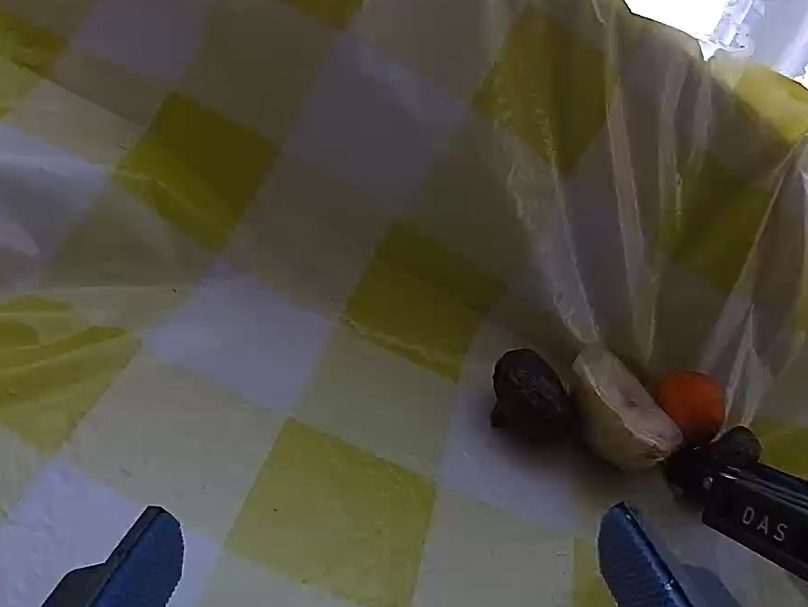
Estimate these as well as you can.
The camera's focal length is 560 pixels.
For the dark wrinkled fruit at (534,409), is its width over 2cm? Answer yes or no.
Answer:
Yes.
